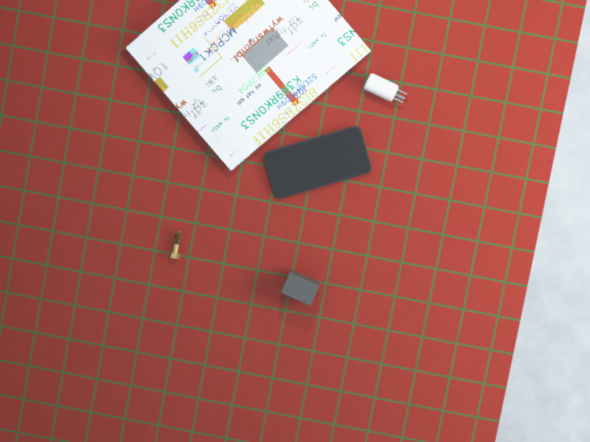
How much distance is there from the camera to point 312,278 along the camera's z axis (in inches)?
61.50

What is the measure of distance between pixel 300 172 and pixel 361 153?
0.091 m

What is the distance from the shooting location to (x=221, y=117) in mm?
1528

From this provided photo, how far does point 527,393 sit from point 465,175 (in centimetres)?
98.1

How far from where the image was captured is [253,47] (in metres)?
1.520

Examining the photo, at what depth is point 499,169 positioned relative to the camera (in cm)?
154.4

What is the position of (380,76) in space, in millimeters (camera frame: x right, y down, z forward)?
(120, -203, 1519)

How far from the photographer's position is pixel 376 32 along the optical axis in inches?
60.41

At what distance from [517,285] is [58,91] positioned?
2.351ft

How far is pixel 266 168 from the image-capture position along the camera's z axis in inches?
60.80

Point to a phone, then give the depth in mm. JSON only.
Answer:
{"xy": [317, 162], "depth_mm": 1542}

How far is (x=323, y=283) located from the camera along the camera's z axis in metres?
1.563

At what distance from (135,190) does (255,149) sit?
183 mm

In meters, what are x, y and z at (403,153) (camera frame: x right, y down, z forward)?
(0.155, -0.097, 1.546)

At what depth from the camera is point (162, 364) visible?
5.175 feet

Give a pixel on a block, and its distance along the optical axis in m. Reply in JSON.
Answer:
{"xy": [300, 287], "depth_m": 1.522}
